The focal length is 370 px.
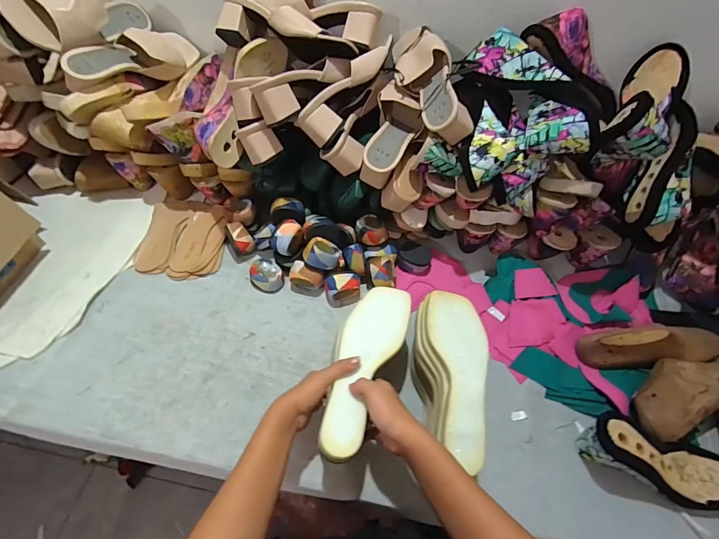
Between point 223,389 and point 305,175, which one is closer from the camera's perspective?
point 223,389

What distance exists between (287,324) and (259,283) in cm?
9.4

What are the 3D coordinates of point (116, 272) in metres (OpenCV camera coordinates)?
(-0.438, 0.005, 0.672)

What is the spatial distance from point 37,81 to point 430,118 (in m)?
0.660

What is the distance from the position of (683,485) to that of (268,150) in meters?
0.770

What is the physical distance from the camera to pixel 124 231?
28.07 inches

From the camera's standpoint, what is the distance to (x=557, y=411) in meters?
0.584

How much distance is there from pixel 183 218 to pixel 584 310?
77.9cm

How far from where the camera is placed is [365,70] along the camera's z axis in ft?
1.899

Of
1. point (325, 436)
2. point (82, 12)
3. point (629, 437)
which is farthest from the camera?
point (82, 12)

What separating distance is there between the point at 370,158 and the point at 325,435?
40.0cm

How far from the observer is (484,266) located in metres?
0.722

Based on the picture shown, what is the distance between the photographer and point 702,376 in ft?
1.804

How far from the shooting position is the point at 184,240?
719 mm

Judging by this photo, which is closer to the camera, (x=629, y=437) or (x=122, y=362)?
(x=629, y=437)

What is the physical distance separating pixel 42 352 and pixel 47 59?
0.526 metres

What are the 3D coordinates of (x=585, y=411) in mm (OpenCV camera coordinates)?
(350, 220, 577)

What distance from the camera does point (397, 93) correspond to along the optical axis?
2.053 feet

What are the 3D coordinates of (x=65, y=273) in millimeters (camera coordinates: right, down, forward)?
(-517, 7, 654)

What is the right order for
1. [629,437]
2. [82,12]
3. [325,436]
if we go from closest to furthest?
[325,436] → [629,437] → [82,12]

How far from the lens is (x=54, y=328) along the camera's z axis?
601 millimetres

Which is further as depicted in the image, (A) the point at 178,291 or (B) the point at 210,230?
(B) the point at 210,230

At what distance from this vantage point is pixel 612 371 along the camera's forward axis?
0.621 metres
